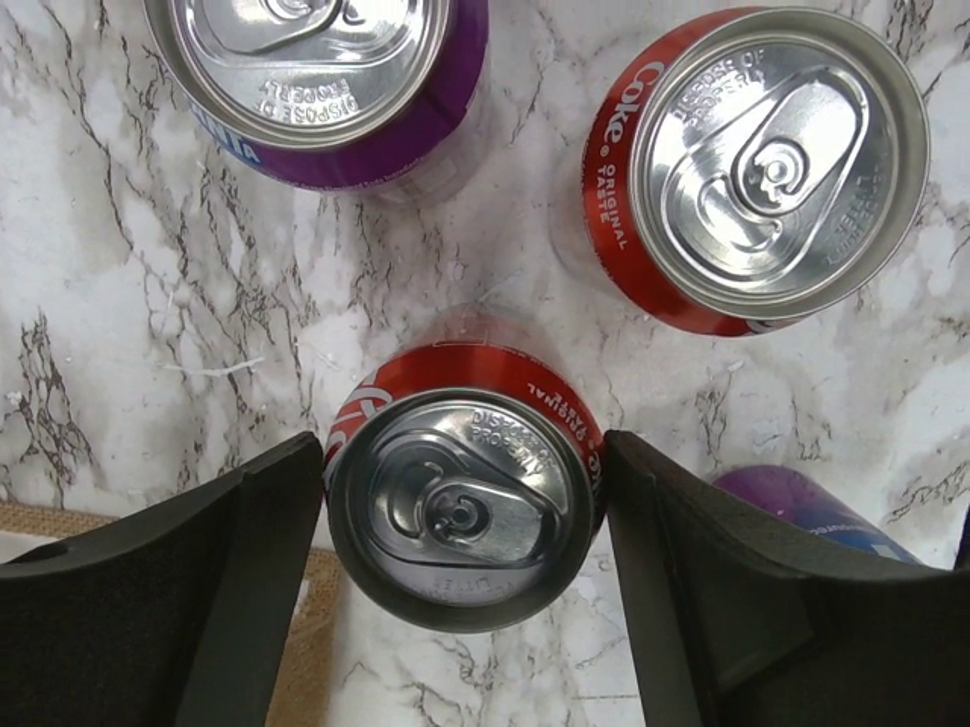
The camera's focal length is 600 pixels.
**Estimate how much forward motion is left before the fingertips draw even with the purple Fanta can at pixel column 779, row 491.**
0.7 inches

**is the purple beverage can at pixel column 328, row 94 left of the jaws
True or false?**
True

**Looking at the gripper, is the purple Fanta can at pixel column 779, row 491 off to its left or its right?**
Right

**am i left of the red cola can at pixel column 746, row 182
True or false?**
True

**Moving forward 0.5 inches along where it's aimed, does the hand stay short of the purple beverage can at pixel column 328, row 94? True or false?**
True

**Suppose you drive the end effector forward by 1 inch. Would you still come up short of the red cola can at pixel column 746, row 182? True or false?**
False

